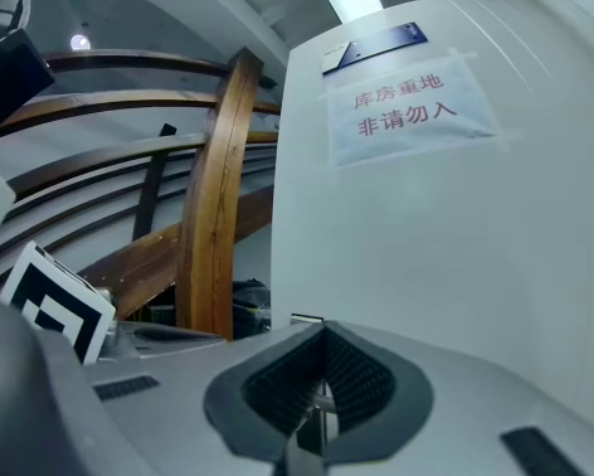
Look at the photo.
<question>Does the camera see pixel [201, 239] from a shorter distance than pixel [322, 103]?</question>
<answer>No.</answer>
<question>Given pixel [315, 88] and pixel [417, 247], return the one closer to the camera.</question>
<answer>Pixel [417, 247].</answer>
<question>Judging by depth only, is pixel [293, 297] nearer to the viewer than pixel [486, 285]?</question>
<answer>No.</answer>
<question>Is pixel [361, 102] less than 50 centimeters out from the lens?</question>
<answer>Yes.</answer>
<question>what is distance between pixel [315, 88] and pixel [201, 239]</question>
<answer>53.9 centimeters.</answer>
